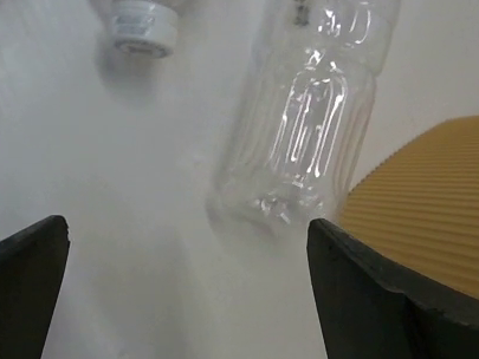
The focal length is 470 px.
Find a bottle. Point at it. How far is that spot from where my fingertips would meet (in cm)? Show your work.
Where the fingertips would meet: at (185, 228), depth ≈ 14.9 cm
Bottle: at (283, 177), depth ≈ 24.5 cm
Forward = object depth - fingertip depth = 24.5 - 14.9 = 9.6 cm
Right of the fingertips ≈ 4.8 cm
Down from the fingertips ≈ -1.5 cm
Straight-line distance = sqrt(forward^2 + right^2 + down^2) = sqrt(9.6^2 + 4.8^2 + (-1.5)^2) = 10.8 cm
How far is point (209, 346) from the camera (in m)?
0.27
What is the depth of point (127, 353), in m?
0.25
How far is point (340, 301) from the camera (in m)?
0.12
